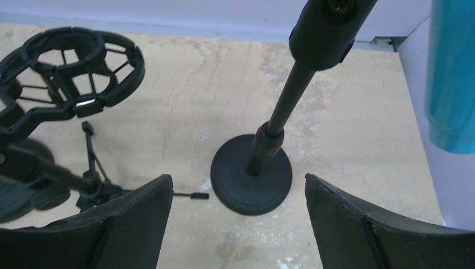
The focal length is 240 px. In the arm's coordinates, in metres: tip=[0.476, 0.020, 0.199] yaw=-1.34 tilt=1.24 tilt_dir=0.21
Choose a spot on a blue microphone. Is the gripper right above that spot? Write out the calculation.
Blue microphone: at (452, 73)
Spot straight below the gripper: (230, 216)
Offset right in the picture ≈ 0.075 m
Offset up in the picture ≈ 0.021 m
Picture right, in the arm's axes = (cos(yaw), sin(yaw)) = (cos(-1.34), sin(-1.34)) = (0.229, -0.973)
Picture up, in the arm's axes = (-sin(yaw), cos(yaw)) = (0.973, 0.229)
Move = offset right × picture right + offset up × picture up = 0.075 × (0.229, -0.973) + 0.021 × (0.973, 0.229) = (0.038, -0.068) m
Target = tip + move = (0.476, 0.020) + (0.038, -0.068) = (0.514, -0.048) m
Length of the move = √(0.038² + (-0.068)²) = 0.078 m
Lined up (within 0.02 m)? 0.078 ≥ 0.02, so no
